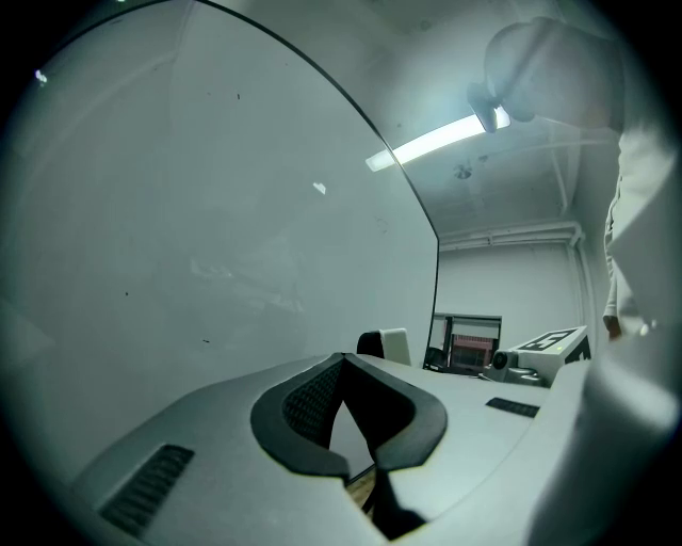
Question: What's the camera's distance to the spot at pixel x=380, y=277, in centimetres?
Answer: approx. 31.3 centimetres

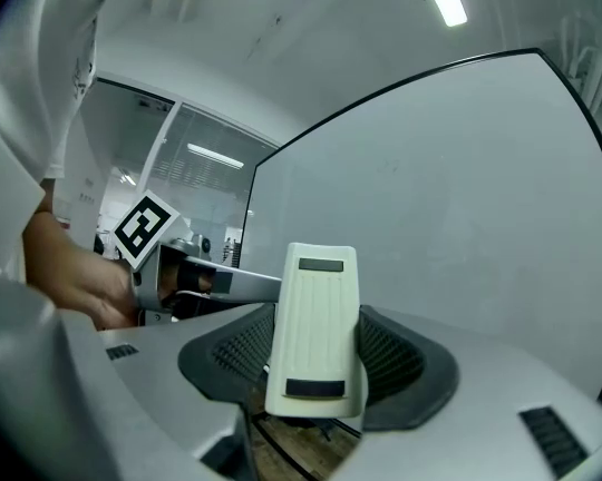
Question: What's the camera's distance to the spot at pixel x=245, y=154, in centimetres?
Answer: approx. 154.5 centimetres

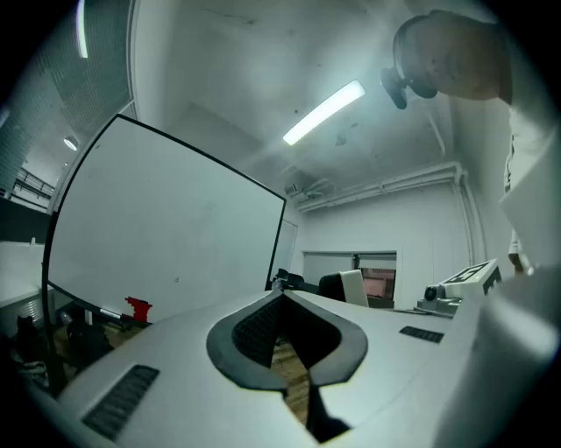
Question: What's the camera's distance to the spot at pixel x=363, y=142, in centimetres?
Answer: approx. 189.0 centimetres

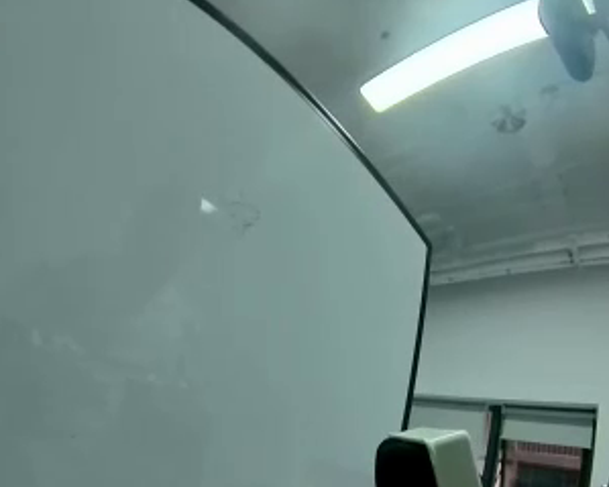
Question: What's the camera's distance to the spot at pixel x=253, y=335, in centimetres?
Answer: approx. 32.4 centimetres

